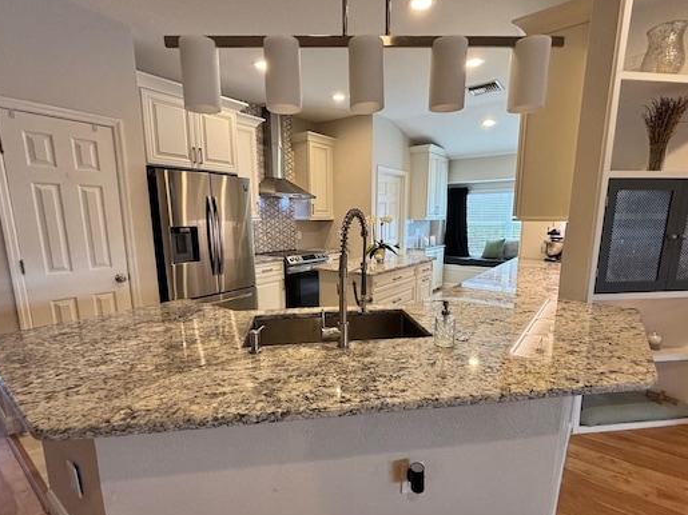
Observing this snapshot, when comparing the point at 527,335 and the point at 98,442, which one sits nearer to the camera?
the point at 98,442

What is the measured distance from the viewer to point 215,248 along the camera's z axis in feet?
9.66

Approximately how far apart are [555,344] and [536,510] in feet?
1.99

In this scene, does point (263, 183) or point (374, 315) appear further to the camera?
point (263, 183)

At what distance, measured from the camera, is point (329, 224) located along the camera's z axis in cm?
506

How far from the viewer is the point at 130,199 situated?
8.41 ft

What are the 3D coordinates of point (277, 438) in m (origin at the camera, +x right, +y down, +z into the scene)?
(-0.20, 0.55, 1.06)

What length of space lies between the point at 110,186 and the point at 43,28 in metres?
0.91

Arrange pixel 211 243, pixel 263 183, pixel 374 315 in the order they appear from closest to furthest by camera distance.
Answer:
pixel 374 315
pixel 211 243
pixel 263 183

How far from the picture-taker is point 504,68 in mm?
3262

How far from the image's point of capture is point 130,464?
3.26 ft

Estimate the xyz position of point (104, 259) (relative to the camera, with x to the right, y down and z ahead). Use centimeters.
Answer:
(-162, 2, 246)

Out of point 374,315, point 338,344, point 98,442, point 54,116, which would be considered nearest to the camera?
point 98,442

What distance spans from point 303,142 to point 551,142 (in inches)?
119

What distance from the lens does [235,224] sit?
3.13m

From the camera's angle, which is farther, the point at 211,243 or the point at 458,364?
the point at 211,243

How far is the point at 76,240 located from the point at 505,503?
2.71m

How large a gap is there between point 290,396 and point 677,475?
2089 millimetres

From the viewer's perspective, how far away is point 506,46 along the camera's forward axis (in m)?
1.11

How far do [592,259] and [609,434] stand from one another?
106cm

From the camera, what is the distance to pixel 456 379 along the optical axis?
38.8 inches

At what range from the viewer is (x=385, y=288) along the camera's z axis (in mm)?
3749

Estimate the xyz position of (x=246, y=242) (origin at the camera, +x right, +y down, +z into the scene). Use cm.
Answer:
(-87, -12, 325)
